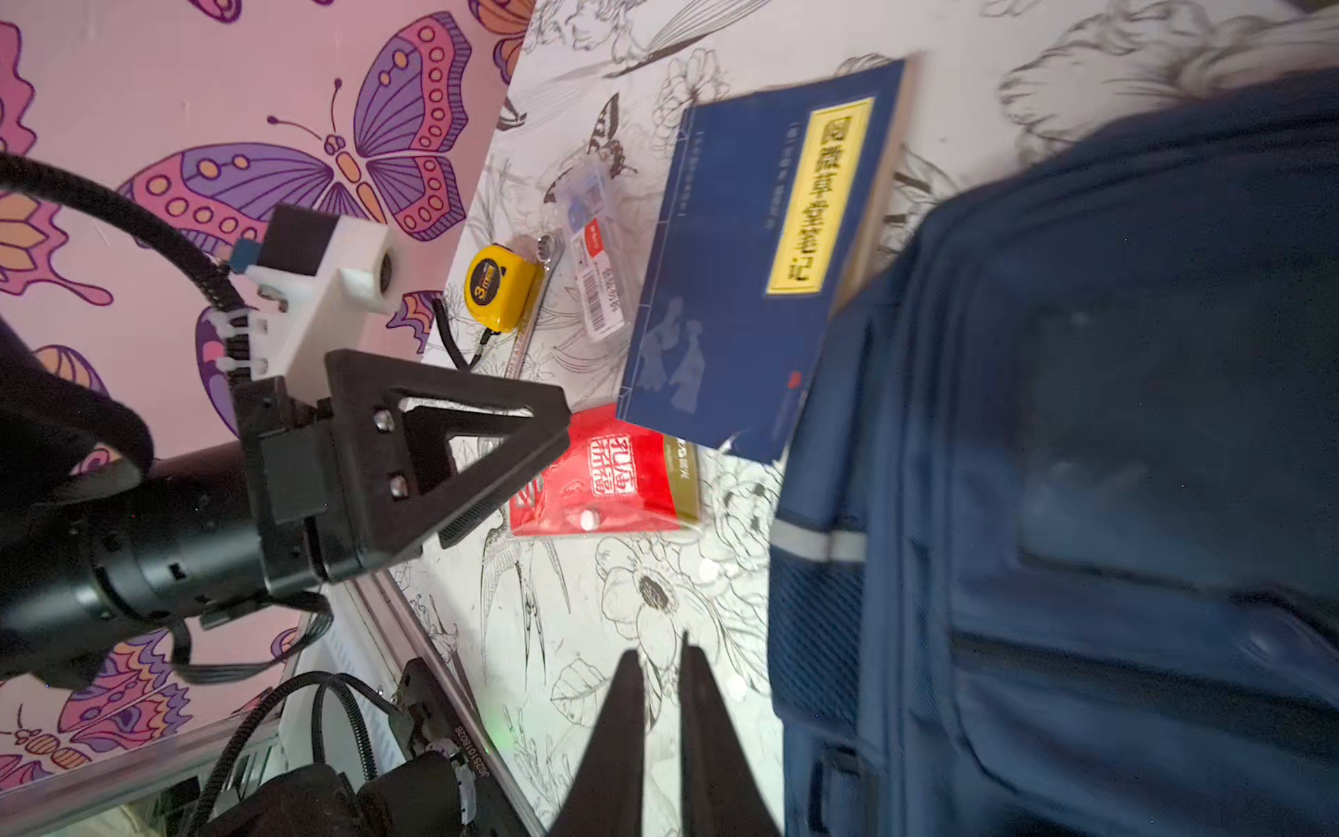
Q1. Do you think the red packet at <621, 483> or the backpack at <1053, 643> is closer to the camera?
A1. the backpack

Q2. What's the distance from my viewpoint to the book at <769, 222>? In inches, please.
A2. 10 inches

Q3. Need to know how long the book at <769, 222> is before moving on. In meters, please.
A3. 0.19 meters

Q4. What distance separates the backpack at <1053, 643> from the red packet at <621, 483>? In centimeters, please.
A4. 21 centimeters

